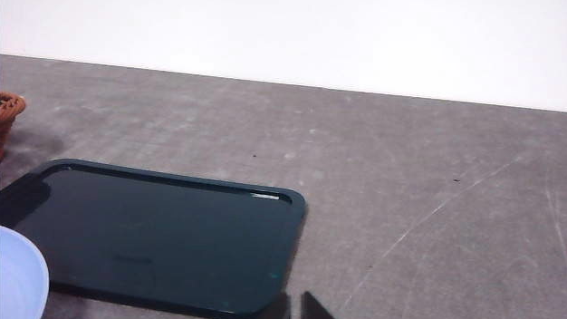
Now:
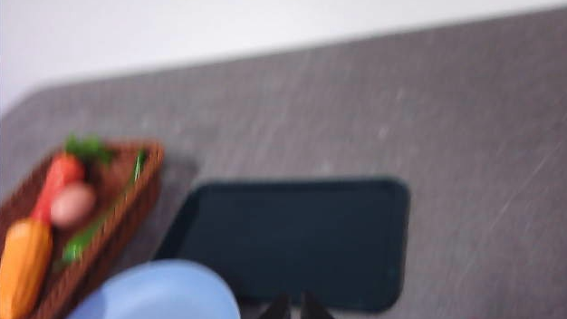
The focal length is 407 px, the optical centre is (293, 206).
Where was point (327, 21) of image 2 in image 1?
[253, 61]
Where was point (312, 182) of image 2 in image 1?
[200, 180]
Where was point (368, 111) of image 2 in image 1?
[278, 136]
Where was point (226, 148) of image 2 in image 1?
[109, 136]
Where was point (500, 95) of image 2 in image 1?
[405, 149]
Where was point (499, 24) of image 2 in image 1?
[408, 102]
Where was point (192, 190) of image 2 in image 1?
[46, 164]
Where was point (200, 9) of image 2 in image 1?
[124, 13]
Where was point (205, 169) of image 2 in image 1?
[72, 150]
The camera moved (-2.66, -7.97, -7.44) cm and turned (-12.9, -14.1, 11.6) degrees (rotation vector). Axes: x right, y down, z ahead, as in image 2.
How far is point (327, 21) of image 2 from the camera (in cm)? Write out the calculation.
Match in image 1: (253, 61)
Lens distortion: small
Without the rotation = (253, 61) rotated by (12.9, 14.1, -11.6) degrees = (313, -50)
Parallax in y = -50 - 21 = -71 px
Pixels from centre = -50 - 206 = -256 px
Depth = (focal length * move down - pixels from centre * move ahead) / parallax = (407 * (-7.97) - (-256) * (-7.44)) / (-71) = (-3243.79 - 1904.64) / (-71) = -5148.43 / (-71) = 72.5 cm
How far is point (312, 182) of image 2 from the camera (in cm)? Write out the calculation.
Match in image 1: (200, 180)
Lens distortion: small
Without the rotation = (200, 180) rotated by (12.9, 14.1, -11.6) degrees = (287, 97)
Parallax in y = 97 - 182 = -85 px
Pixels from centre = 97 - 206 = -109 px
Depth = (focal length * move down - pixels from centre * move ahead) / parallax = (407 * (-7.97) - (-109) * (-7.44)) / (-85) = (-3243.79 - 810.96) / (-85) = -4054.75 / (-85) = 47.7 cm
